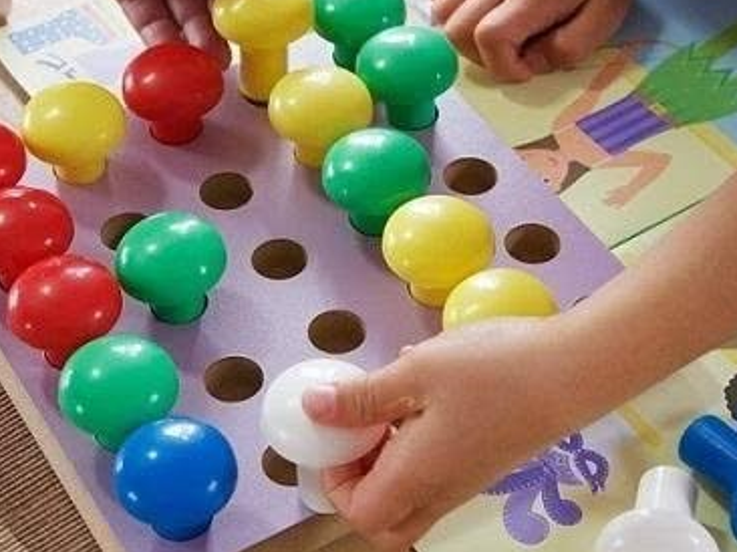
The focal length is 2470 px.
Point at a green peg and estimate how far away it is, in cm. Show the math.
Position in the image: (117, 387)
Endpoints: (61, 409), (174, 363)
Apparent size = √((174 - 61)² + (409 - 363)²) = 122 px
Real size ≈ 3.3 cm
Distance from the camera = focal length · real size / apparent size = 2470 · 3.3 / 122 = 66.8 cm
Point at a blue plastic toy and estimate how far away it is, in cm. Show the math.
Position in the image: (176, 476)
Endpoints: (115, 492), (236, 460)
Apparent size = √((236 - 115)² + (492 - 460)²) = 125 px
Real size ≈ 3.3 cm
Distance from the camera = focal length · real size / apparent size = 2470 · 3.3 / 125 = 65.2 cm
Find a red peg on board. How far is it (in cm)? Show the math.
Position in the image: (63, 305)
Endpoints: (9, 327), (117, 285)
Apparent size = √((117 - 9)² + (327 - 285)²) = 116 px
Real size ≈ 3.3 cm
Distance from the camera = focal length · real size / apparent size = 2470 · 3.3 / 116 = 70.3 cm
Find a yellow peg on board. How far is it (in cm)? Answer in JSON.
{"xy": [264, 27], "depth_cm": 76.5}
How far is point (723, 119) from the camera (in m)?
0.80
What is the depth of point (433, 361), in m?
0.65
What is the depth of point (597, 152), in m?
0.79
